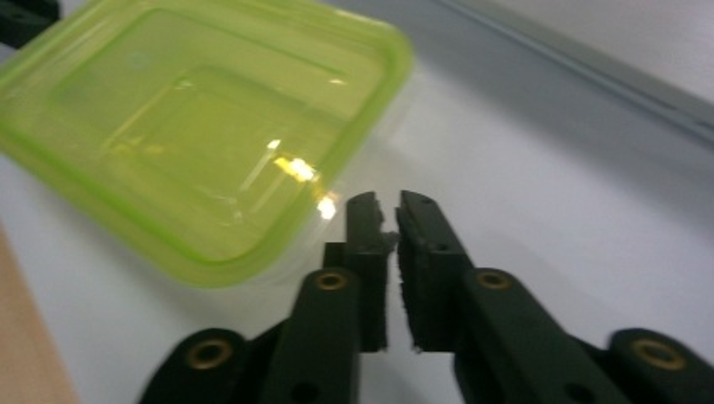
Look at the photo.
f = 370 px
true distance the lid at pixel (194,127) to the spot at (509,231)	15.9 cm.
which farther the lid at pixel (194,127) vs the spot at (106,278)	The lid at pixel (194,127).
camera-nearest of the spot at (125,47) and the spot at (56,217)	The spot at (56,217).
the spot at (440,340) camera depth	7.8 cm.
